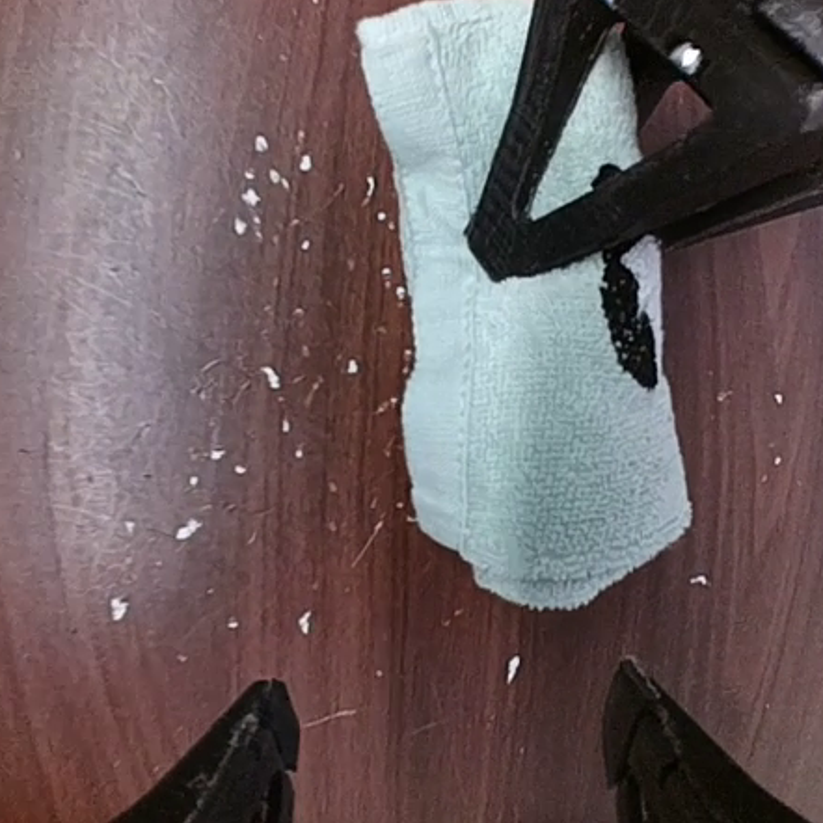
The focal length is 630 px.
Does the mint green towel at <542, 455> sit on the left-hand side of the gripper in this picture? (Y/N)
N
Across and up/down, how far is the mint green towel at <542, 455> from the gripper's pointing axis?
right by 1.7 cm; up by 2.5 cm
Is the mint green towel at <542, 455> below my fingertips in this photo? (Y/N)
N
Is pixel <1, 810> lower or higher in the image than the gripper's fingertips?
lower
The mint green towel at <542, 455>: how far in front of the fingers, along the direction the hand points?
4.1 cm
